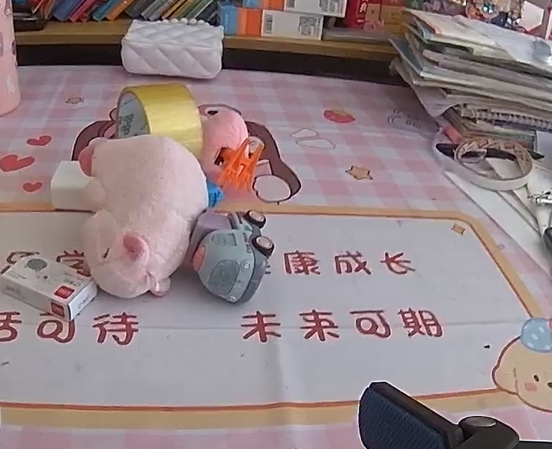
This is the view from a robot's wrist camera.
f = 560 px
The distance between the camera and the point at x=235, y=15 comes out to 73.6 cm.
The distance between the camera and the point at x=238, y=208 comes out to 44.7 cm.
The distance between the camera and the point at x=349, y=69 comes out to 78.6 cm.
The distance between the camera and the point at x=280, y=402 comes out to 29.2 cm.
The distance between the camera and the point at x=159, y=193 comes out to 33.3 cm.
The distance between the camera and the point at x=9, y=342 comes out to 29.4 cm.
